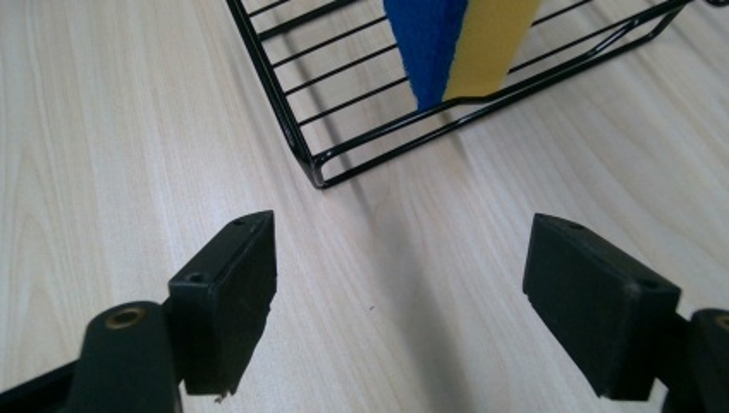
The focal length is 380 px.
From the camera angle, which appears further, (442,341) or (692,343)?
(442,341)

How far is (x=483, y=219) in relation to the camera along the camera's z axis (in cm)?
17.8

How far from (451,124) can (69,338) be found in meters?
0.216

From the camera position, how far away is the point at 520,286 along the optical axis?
0.548ft

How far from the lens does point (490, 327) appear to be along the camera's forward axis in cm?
16.3

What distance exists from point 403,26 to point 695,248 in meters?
0.162

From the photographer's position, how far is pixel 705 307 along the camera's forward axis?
0.158m

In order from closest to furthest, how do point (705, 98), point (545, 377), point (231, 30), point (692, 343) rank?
point (692, 343) < point (545, 377) < point (705, 98) < point (231, 30)

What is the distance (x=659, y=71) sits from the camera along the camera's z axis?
196 millimetres

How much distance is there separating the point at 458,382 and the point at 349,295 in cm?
5.9

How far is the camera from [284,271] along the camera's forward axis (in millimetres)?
180

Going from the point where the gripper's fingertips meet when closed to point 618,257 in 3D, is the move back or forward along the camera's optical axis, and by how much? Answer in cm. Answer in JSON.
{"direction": "back", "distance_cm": 3.9}

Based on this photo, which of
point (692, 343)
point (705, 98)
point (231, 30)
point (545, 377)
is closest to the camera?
point (692, 343)

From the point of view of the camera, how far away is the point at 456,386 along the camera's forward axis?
156mm

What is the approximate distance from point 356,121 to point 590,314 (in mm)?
152

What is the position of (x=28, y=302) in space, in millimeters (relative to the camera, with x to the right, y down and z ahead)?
(-169, 48, 188)

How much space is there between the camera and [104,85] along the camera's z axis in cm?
22.8

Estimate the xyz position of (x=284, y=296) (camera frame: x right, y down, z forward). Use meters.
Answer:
(-0.037, 0.043, 0.176)

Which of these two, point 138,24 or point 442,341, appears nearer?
point 442,341

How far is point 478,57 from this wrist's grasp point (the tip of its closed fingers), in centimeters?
6.8

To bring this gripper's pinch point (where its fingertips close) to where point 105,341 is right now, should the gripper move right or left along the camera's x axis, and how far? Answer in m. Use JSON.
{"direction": "left", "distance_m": 0.048}

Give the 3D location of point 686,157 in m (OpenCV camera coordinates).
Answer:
(0.157, -0.024, 0.180)

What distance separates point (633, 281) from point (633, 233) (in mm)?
130

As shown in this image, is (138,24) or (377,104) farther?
(138,24)

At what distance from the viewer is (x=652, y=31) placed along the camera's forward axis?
0.647ft

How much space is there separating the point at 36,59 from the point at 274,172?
0.187m

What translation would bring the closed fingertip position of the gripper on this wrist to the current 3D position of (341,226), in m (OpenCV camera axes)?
(-0.020, 0.003, 0.071)
